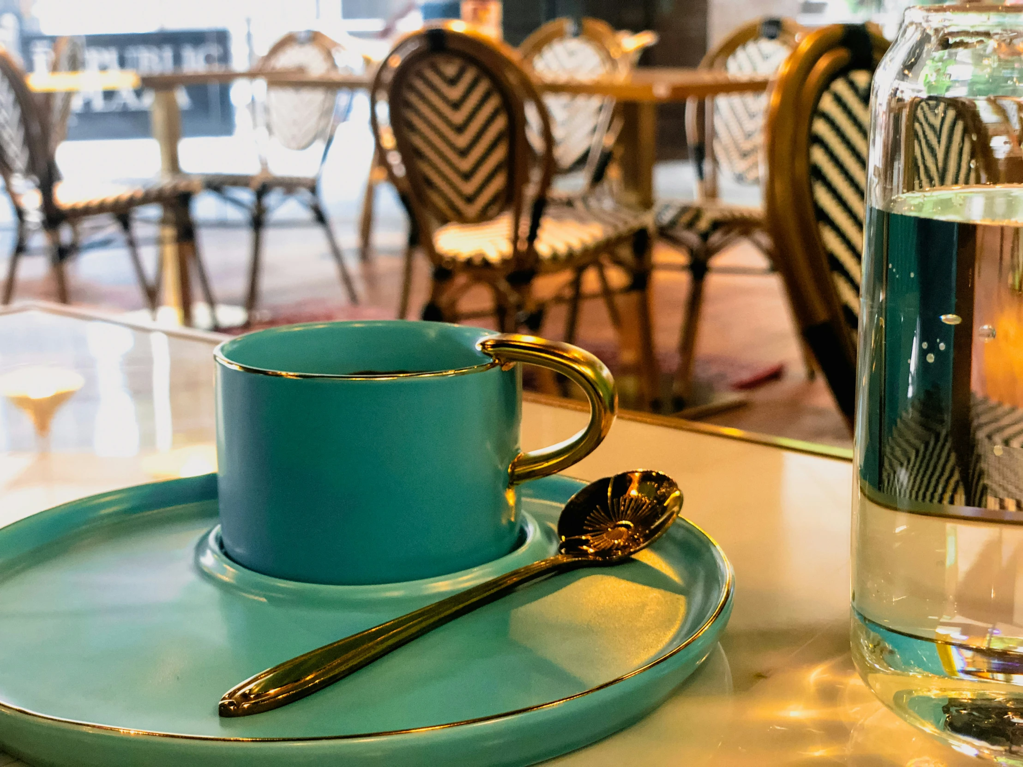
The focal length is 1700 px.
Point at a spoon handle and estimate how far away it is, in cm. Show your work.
Pixel: (372, 643)
Endpoints: (219, 711), (578, 557)
Span in the image = sqrt((578 - 219)**2 + (711 - 557)**2) = 391 px
Physical span ~ 9.1 cm
Depth = focal length * physical span / span in the image = 1700 * 9.1 / 391 = 39.6 cm
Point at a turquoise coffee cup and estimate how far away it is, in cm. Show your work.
Pixel: (384, 446)
Endpoints: (218, 474), (614, 406)
Span in the image = sqrt((614 - 218)**2 + (474 - 406)**2) = 402 px
Physical span ~ 10.0 cm
Depth = focal length * physical span / span in the image = 1700 * 10.0 / 402 = 42.3 cm
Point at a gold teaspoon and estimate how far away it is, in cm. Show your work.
Pixel: (583, 545)
Endpoints: (223, 713), (677, 488)
Span in the image = sqrt((677 - 223)**2 + (713 - 488)**2) = 507 px
Physical span ~ 13.2 cm
Depth = focal length * physical span / span in the image = 1700 * 13.2 / 507 = 44.3 cm
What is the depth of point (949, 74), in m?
0.40
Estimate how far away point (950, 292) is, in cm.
39.2
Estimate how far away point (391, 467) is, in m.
0.42
